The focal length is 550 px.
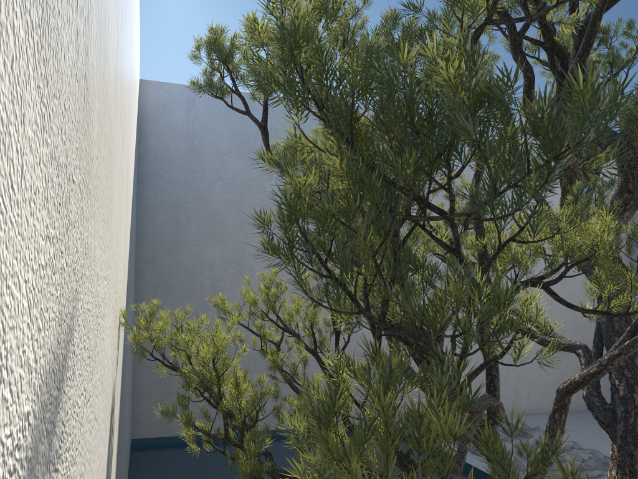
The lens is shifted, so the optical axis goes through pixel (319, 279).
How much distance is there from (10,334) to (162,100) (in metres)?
4.38

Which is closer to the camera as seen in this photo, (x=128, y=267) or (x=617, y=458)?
(x=617, y=458)

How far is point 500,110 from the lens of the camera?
514 mm

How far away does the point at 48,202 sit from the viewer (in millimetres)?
401

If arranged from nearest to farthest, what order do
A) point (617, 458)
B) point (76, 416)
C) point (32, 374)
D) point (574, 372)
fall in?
1. point (32, 374)
2. point (76, 416)
3. point (617, 458)
4. point (574, 372)

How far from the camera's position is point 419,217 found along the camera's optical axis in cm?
60

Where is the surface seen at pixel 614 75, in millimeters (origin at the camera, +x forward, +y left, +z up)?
(2427, -1302, 896)

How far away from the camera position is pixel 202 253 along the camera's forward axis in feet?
14.3

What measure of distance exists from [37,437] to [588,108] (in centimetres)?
47

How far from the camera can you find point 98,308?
0.86 m

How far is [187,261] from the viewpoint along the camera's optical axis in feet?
14.2

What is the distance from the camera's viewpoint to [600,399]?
195cm

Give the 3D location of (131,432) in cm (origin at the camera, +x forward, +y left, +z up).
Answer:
(417, 142, -116)

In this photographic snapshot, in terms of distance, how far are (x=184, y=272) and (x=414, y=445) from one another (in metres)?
4.06

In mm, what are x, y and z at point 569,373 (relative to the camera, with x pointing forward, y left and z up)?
(5408, -2461, -919)

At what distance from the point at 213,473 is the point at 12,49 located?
357 centimetres

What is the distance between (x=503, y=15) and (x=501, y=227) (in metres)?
1.15

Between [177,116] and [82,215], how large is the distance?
3.99 metres

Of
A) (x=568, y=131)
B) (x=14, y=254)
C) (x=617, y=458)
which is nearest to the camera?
(x=14, y=254)

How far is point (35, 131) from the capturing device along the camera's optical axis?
35 cm

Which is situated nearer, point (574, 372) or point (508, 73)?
point (508, 73)

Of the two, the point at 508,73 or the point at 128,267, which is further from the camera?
the point at 128,267

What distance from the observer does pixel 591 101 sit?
42cm
